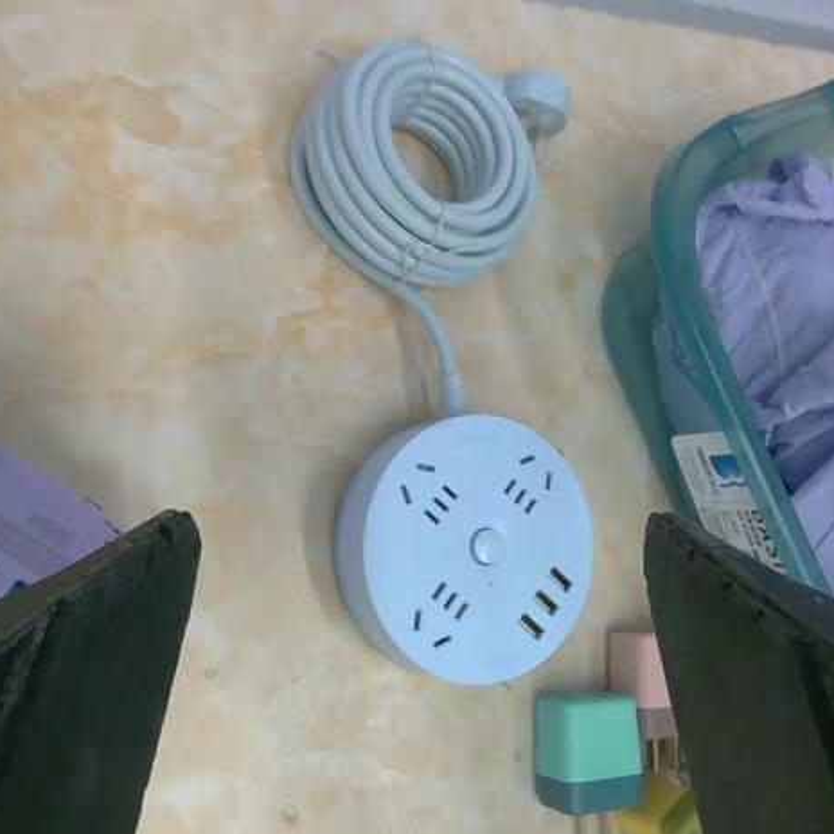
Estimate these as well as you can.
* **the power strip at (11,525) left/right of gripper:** Left
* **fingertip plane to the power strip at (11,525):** 5.1 cm
